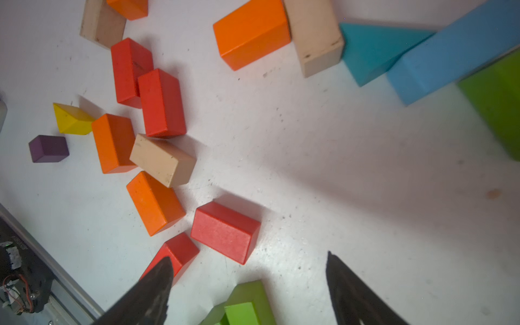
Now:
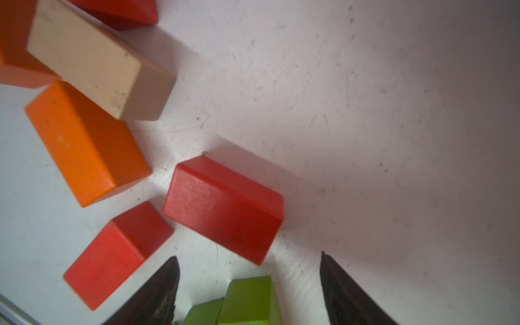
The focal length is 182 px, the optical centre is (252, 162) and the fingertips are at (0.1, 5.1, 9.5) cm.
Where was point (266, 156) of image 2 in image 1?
[248, 198]
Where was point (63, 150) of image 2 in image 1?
[142, 205]
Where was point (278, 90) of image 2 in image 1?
[250, 160]
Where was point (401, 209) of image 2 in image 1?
[334, 226]
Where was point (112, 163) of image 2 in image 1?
[165, 210]
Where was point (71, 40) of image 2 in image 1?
[148, 153]
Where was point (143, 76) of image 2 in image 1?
[179, 165]
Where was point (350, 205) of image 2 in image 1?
[302, 225]
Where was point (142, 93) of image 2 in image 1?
[179, 172]
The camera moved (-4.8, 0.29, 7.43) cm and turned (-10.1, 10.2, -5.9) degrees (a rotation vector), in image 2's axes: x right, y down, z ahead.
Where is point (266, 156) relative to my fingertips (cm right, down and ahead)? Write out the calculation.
In image 1: (248, 198)
Lens distortion: small
With the camera's turn undone = (248, 198) rotated by (10.1, -10.2, 5.9) degrees = (213, 164)
Parallax in x = 213 - 266 = -53 px
Pixels from centre = 213 - 252 = -39 px
Depth = (focal length * move right - pixels from centre * move ahead) / parallax = (182 * (-4.8) - (-39) * 7.43) / (-53) = (-873.6 - (-289.77)) / (-53) = -583.83 / (-53) = 11.0 cm
Right of the camera = (x - centre x) * depth / focal length = (266 - 252) * 11.0 / 182 = 0.8 cm
Down from the camera = (y - centre y) * depth / focal length = (156 - 162) * 11.0 / 182 = -0.4 cm
Offset = (right, down, depth) - fingertips = (0.8, -0.4, 11.0) - (0.1, 5.1, 9.5) = (0.7, -5.5, 1.5) cm
Would the fingertips close on that exact spot? no
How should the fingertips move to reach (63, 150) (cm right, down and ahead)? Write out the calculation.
In image 1: (142, 205)
Lens distortion: small, but non-square pixels can throw off triangulation
Estimated depth ~ 9.9 cm
Right of the camera = (x - centre x) * depth / focal length = (63 - 252) * 9.9 / 182 = -10.3 cm
Down from the camera = (y - centre y) * depth / focal length = (150 - 162) * 9.9 / 182 = -0.7 cm
Offset = (right, down, depth) - fingertips = (-10.3, -0.7, 9.9) - (0.1, 5.1, 9.5) = (-10.4, -5.8, 0.4) cm
Would the fingertips close on that exact spot? no
